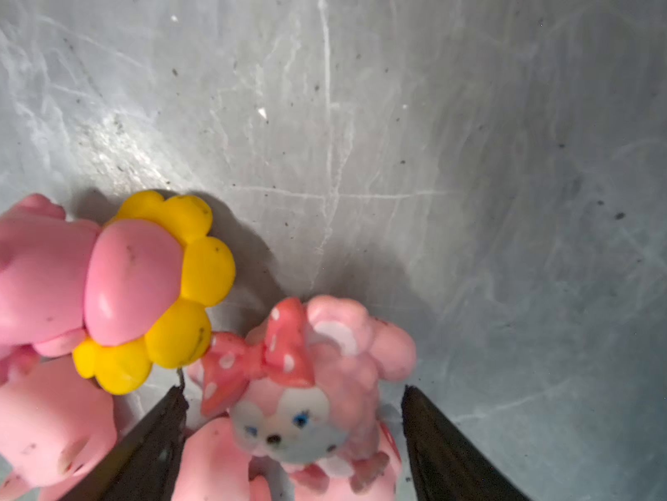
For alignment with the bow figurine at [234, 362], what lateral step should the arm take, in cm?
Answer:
left 1.5
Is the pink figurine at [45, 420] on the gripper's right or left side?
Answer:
left
